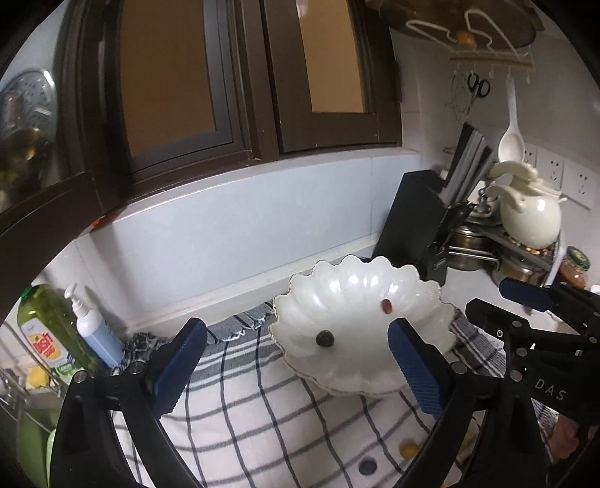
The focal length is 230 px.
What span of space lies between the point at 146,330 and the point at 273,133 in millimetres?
455

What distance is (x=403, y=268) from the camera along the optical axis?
1.311 feet

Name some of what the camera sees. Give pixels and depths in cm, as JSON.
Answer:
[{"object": "dark grape", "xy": [324, 339], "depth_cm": 33.6}, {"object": "checked cloth", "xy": [263, 413], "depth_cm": 26.0}, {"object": "white scalloped dish", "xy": [338, 285], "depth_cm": 43.0}]

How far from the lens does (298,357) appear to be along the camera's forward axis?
0.988ft

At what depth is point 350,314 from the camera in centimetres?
39.8

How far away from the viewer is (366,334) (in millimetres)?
355

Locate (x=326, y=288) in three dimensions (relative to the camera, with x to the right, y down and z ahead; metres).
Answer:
(0.053, 0.062, 0.424)

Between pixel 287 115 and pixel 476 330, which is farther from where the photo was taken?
pixel 287 115

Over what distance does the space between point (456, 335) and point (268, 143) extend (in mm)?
495

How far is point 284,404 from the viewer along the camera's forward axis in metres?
0.271

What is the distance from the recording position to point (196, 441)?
21.6cm

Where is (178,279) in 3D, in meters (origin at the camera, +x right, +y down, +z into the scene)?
(-0.212, 0.043, 0.373)

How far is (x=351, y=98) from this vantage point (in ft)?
1.453

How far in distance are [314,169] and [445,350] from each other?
0.360 metres

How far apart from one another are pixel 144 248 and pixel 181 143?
236mm

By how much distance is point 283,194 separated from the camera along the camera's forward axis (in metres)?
0.394

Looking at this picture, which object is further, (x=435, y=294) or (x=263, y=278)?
(x=263, y=278)

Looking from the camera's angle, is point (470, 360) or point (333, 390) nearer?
point (333, 390)
